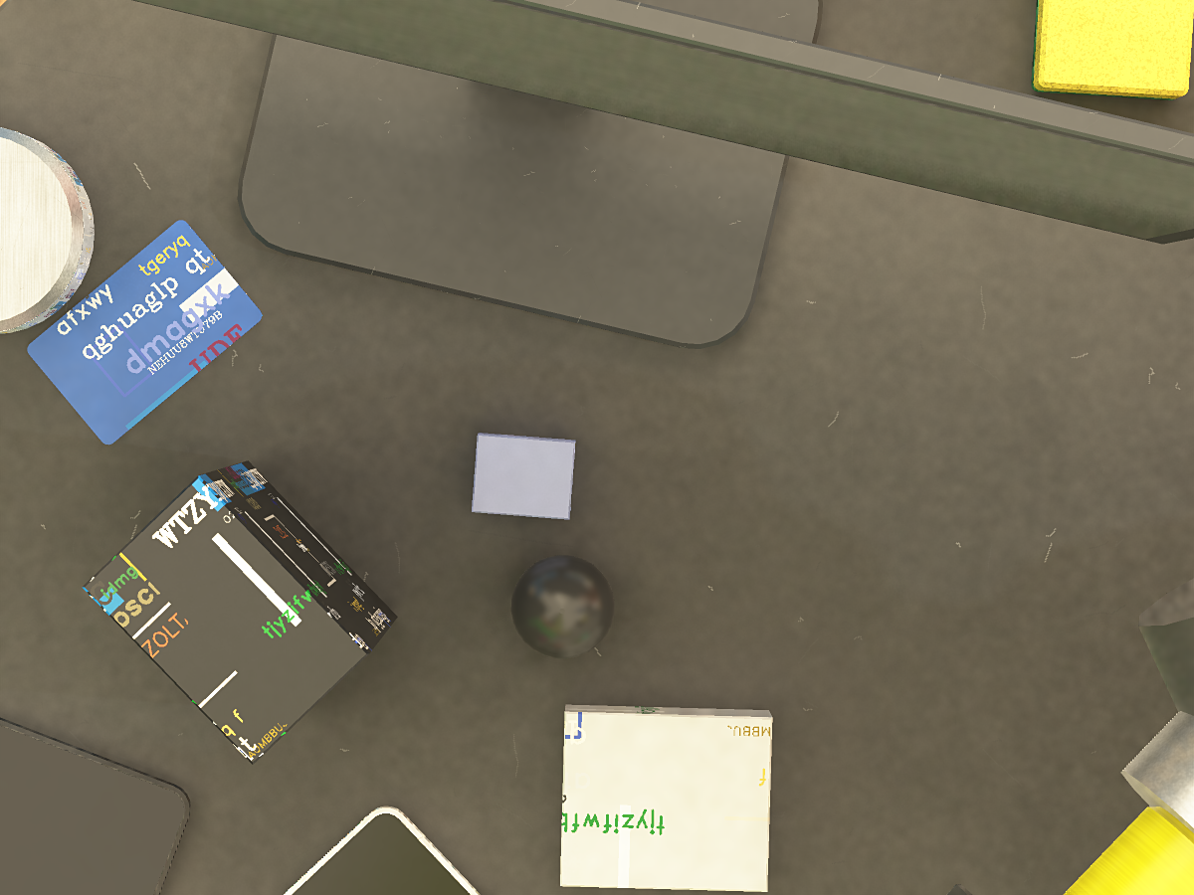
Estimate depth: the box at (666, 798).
roughly 1.25 meters

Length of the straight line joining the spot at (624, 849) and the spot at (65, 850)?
roughly 0.23 meters

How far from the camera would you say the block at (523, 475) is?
roughly 1.25 meters

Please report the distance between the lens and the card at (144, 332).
roughly 1.27 meters

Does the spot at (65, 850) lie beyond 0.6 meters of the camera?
yes

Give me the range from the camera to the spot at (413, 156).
roughly 1.26 meters

